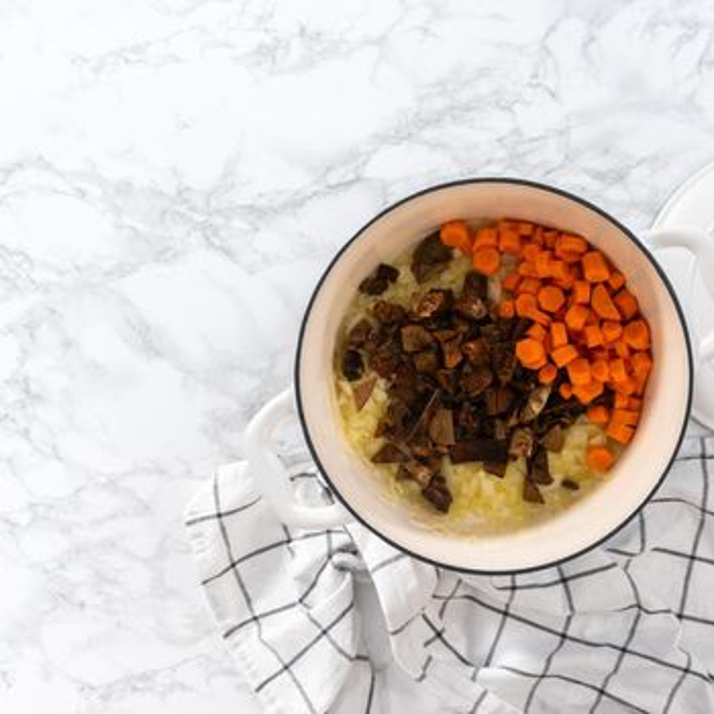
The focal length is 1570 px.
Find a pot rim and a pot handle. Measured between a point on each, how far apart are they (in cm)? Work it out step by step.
Pot rim: at (610, 221), depth ≈ 107.0 cm
Pot handle: at (278, 472), depth ≈ 109.5 cm
Offset across the image ≈ 28.8 cm
Depth offset = 109.5 - 107.0 = 2.5 cm
Total distance = √(offset across the image² + depth offset²) = √(28.8² + 2.5²) = 28.9 cm
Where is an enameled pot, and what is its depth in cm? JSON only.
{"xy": [588, 508], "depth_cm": 112.6}
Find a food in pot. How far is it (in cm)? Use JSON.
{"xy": [492, 372], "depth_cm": 113.4}
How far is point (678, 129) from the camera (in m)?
1.219
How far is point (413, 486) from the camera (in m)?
1.150
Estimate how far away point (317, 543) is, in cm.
123.5
